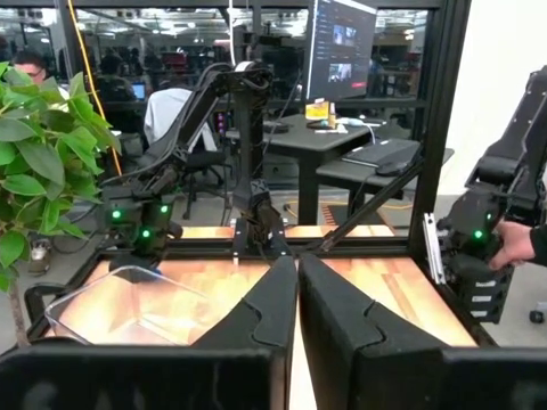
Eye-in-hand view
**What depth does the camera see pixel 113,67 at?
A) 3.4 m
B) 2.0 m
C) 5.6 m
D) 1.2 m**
A

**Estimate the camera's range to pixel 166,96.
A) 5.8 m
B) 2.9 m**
B

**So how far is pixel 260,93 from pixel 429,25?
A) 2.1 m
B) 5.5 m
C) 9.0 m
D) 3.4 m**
D

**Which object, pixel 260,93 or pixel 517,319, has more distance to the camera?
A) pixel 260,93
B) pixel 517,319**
B

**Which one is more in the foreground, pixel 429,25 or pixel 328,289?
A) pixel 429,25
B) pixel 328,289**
B

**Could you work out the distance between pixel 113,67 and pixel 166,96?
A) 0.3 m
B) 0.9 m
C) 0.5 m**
B

